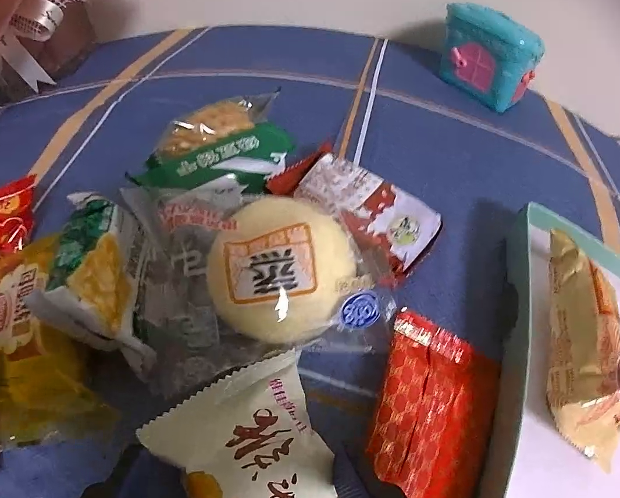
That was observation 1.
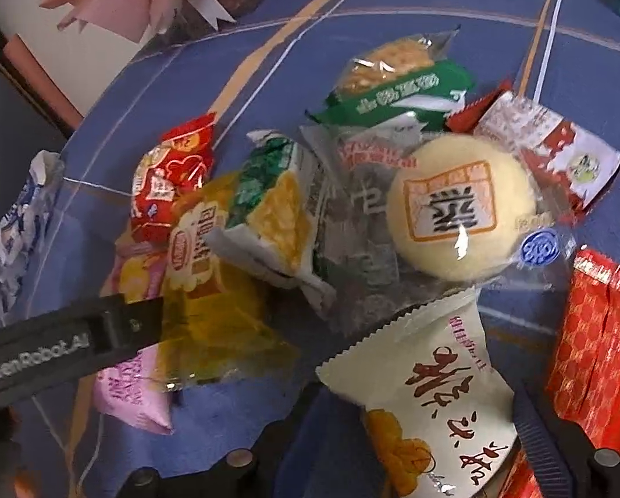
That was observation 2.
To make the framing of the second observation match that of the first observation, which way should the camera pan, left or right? right
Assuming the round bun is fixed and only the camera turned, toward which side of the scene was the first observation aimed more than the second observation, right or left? right
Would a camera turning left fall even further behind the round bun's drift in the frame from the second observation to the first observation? no
